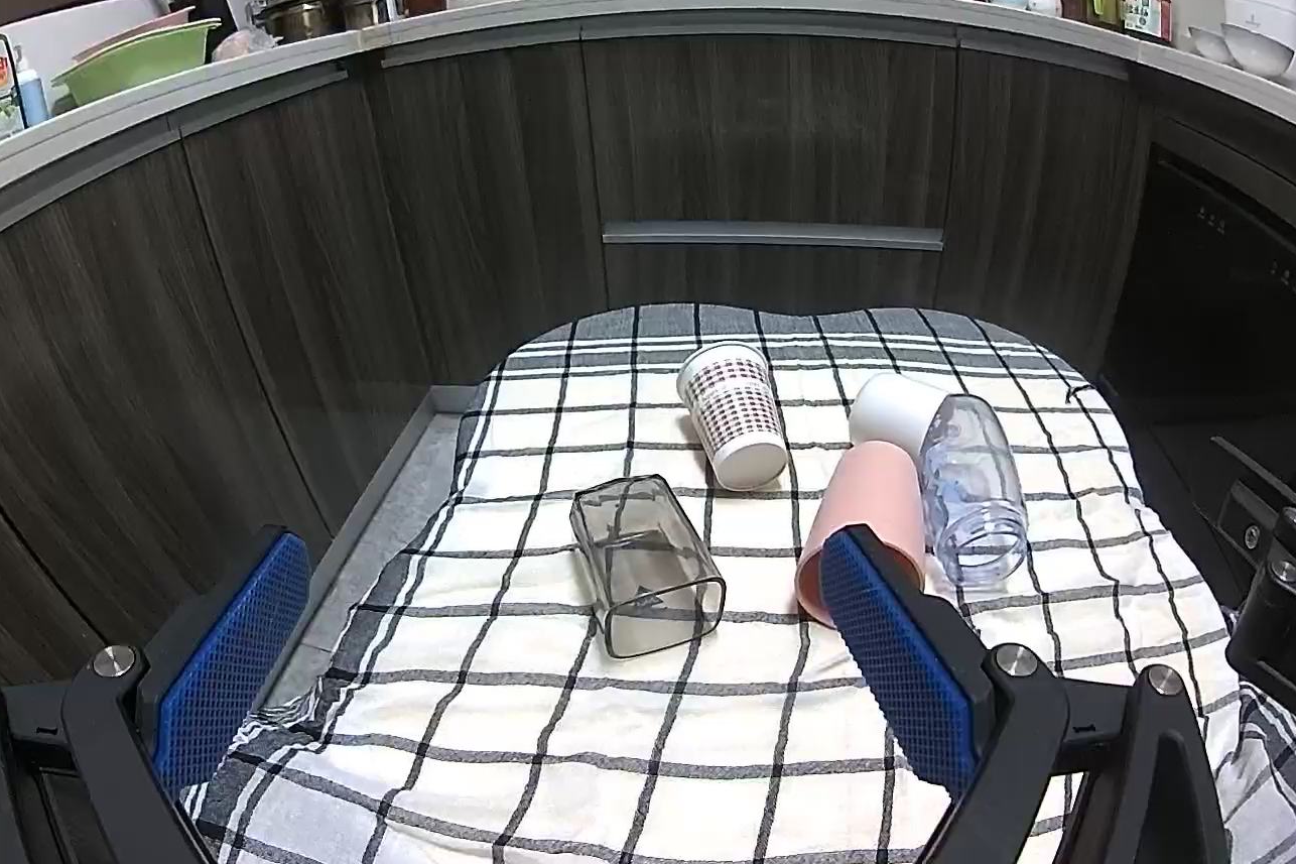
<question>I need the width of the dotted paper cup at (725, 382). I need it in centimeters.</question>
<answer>roughly 5.9 centimeters</answer>
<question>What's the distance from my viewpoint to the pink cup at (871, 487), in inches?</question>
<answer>roughly 12.7 inches</answer>
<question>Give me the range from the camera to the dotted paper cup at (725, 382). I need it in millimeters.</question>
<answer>roughly 435 millimeters</answer>
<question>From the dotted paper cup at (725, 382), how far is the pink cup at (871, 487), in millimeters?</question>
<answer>roughly 141 millimeters</answer>
